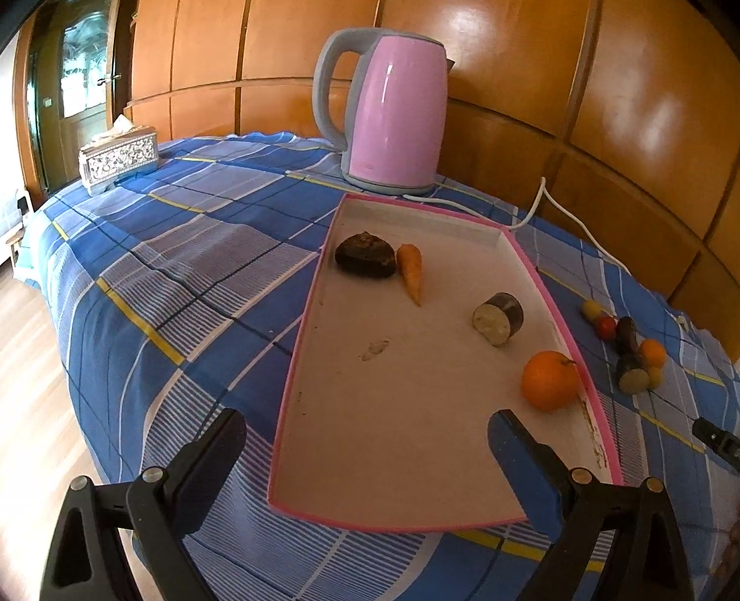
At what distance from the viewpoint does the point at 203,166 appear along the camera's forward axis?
465 millimetres

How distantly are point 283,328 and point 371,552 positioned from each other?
14.5 cm

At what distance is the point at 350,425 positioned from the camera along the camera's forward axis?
150 millimetres

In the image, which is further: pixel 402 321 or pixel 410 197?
pixel 410 197

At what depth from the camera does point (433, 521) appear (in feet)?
0.38

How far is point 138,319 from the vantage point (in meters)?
0.18

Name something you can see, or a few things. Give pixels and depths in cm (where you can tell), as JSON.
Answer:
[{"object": "pink kettle", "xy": [393, 112], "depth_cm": 34.0}, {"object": "orange", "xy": [550, 380], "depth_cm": 15.4}, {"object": "blue checked cloth", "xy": [183, 256], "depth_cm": 24.1}, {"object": "carrot", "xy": [411, 272], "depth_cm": 24.3}, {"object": "patterned tissue box", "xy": [117, 158]}, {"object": "tray", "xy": [306, 325], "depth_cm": 17.1}]

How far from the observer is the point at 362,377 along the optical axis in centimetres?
17.4

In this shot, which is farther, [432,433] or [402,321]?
[402,321]

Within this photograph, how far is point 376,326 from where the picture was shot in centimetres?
20.7

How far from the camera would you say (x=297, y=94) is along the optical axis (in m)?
0.57

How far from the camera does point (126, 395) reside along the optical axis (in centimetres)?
14.6

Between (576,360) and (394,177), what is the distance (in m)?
0.33

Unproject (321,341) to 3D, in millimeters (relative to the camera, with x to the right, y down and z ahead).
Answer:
(-31, 26, 190)

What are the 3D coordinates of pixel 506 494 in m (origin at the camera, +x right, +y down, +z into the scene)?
(0.075, 0.104, 0.126)

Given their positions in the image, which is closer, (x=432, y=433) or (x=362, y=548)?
(x=362, y=548)

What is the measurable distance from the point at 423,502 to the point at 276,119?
0.80m

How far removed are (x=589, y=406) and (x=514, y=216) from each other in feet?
1.24
